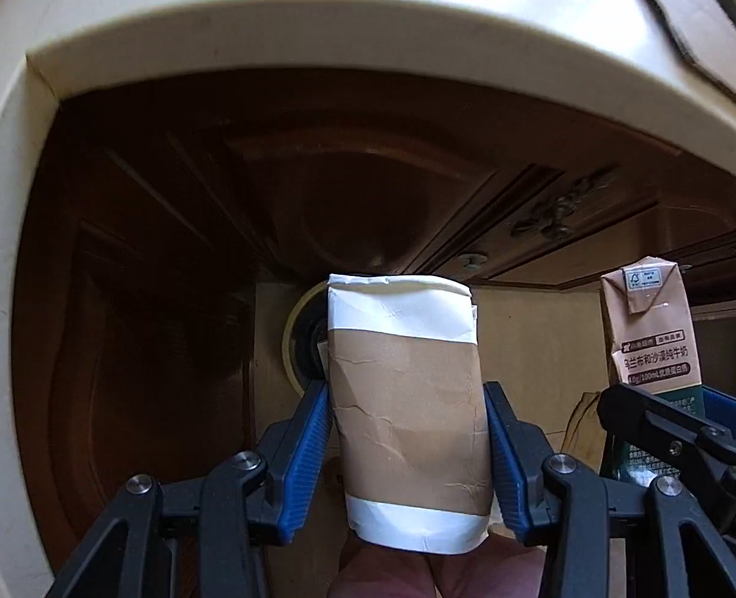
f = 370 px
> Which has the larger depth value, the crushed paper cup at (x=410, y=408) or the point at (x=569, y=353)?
the point at (x=569, y=353)
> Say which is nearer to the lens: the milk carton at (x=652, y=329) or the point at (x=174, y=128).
The milk carton at (x=652, y=329), it seems.
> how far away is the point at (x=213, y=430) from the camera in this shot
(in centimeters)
It's about 48.6 cm away.
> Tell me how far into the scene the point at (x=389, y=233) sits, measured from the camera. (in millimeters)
About 408 mm.
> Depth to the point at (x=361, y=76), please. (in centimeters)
It's about 14.5 cm away.
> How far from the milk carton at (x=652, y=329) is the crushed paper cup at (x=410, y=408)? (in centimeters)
About 9.4 cm apart.
